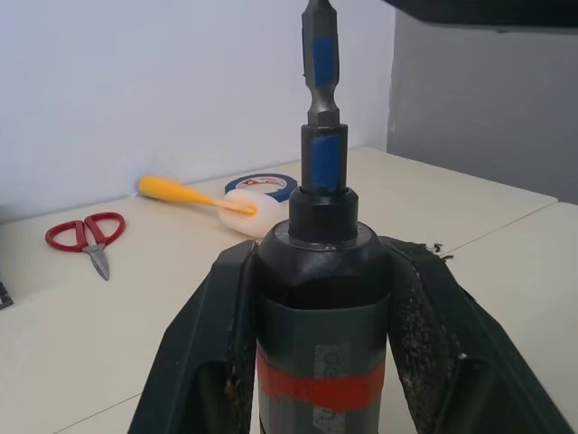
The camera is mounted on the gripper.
(1) Roughly how far is the electric screwdriver seen at [317, 307] from point [368, 278] in the actual scene? Answer in a sentence.
Solution: The distance from the electric screwdriver seen at [317, 307] to point [368, 278] is 1.3 cm.
(2) Taking 79 cm as the threshold, is point [146, 198] beyond it from the camera? Reply YES or NO.
Solution: NO.
(3) Find the depth of point [27, 227]. Tell me briefly.
Solution: The camera's distance to point [27, 227] comes out to 48.1 cm.
